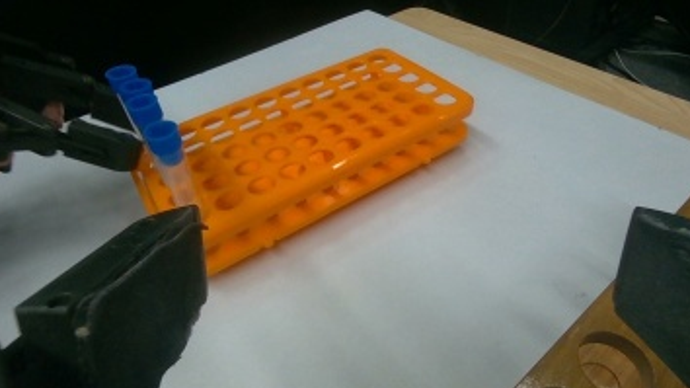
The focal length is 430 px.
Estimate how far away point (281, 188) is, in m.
0.268
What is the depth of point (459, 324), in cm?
24.6
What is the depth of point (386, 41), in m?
0.517
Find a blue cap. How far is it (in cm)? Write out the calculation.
Location: (160, 135)
Opposite edges: (163, 121), (163, 162)
Span in the image = 162 − 121 = 41 px
Physical span ≈ 2.0 cm
Distance = focal length × physical span ÷ span in the image = 430 × 2.0 ÷ 41 = 21.0 cm
